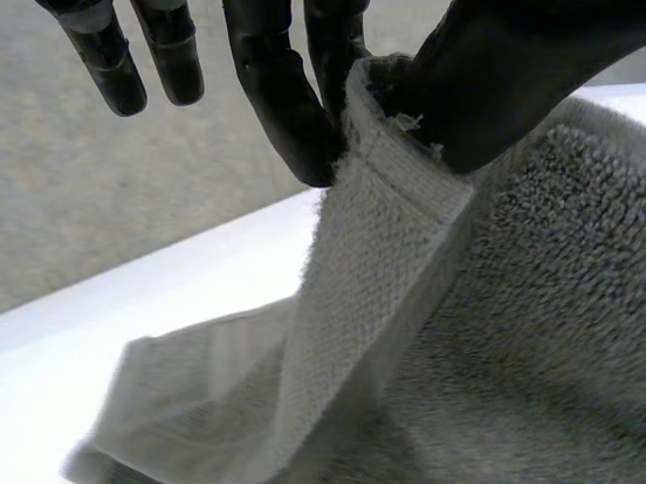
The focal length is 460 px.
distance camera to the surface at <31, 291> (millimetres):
575
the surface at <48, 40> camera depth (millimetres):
525
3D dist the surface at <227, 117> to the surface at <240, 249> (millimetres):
208
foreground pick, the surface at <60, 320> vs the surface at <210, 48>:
surface at <60, 320>
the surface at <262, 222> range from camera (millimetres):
626
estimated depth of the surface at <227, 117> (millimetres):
642
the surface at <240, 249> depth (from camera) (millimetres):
551
